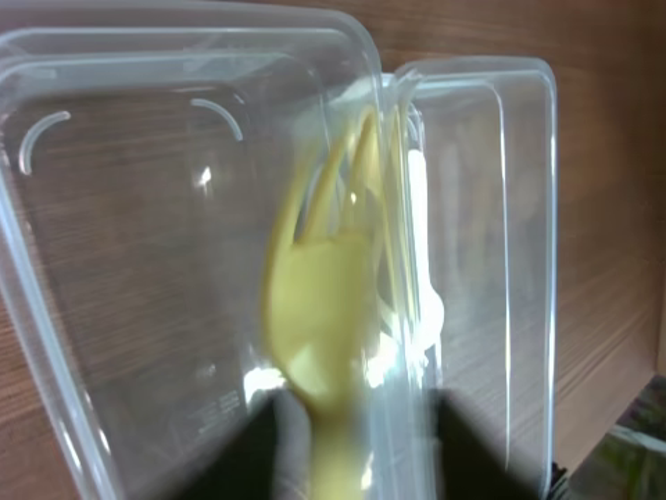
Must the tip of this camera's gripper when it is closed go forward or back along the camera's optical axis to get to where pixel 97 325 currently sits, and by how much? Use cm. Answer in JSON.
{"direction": "forward", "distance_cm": 12.3}

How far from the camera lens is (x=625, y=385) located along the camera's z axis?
69.1 cm

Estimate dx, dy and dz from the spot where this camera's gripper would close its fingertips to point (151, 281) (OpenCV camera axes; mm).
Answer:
(-95, -18, 135)

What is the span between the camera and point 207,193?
24.0 centimetres

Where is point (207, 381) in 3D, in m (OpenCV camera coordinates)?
(-0.070, 0.073, 0.256)

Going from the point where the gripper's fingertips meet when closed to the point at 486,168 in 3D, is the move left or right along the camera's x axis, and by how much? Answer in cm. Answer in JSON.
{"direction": "right", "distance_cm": 12.8}

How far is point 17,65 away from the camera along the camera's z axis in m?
0.187

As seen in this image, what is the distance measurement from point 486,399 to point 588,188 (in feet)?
0.903

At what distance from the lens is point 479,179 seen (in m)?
0.379

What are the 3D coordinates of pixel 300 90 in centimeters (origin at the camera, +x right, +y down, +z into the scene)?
(-1.8, -9.1, 26.1)

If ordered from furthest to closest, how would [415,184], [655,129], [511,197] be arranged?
1. [655,129]
2. [511,197]
3. [415,184]

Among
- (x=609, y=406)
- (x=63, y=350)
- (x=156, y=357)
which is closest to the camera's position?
(x=63, y=350)

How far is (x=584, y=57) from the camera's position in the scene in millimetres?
459

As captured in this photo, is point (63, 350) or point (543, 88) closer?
point (63, 350)

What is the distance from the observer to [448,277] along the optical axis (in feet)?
1.226

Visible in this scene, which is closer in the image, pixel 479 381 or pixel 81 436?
pixel 81 436

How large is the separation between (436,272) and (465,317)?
0.208 feet

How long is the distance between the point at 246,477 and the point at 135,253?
0.174 meters

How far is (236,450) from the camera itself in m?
0.070

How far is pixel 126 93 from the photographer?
0.691 feet

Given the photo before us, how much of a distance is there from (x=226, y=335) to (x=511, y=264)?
0.957ft

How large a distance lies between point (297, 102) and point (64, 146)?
0.120 metres

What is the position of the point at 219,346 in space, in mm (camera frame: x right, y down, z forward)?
(-63, 54, 257)

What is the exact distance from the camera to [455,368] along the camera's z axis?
0.398 meters

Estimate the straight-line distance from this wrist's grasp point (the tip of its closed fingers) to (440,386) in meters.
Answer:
0.319

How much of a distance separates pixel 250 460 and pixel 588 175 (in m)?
0.544

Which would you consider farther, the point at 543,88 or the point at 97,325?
the point at 543,88
